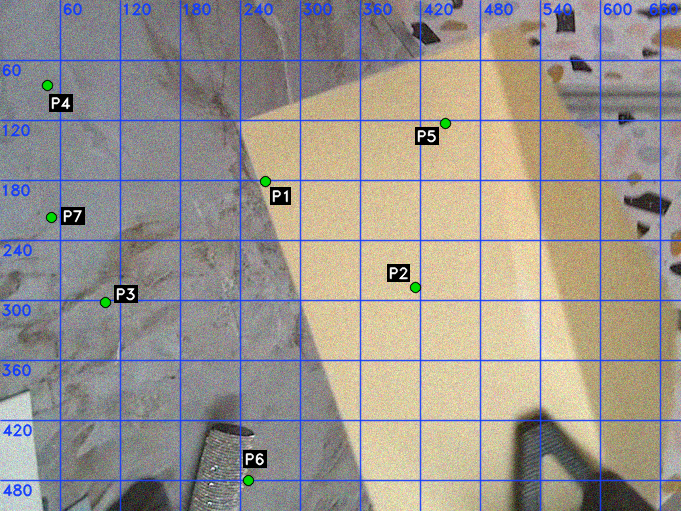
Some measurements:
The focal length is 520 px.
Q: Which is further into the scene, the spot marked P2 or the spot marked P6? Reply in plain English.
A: Looks like the spot marked P6.
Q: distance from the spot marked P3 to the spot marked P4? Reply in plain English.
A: It comes to 13.7 centimeters.
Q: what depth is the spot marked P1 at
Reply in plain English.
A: Roughly 20.8 centimeters from the viewpoint.
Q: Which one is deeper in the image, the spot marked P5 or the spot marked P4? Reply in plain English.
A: Farther: the spot marked P4
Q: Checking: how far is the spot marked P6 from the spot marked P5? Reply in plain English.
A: Just about 43.5 centimeters.
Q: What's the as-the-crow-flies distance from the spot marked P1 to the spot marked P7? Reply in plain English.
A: My estimate is 19.1 centimeters.
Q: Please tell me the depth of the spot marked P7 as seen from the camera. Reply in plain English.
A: Somewhere near 33.0 centimeters.
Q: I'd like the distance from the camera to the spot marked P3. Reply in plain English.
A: Looks like 37.1 centimeters.
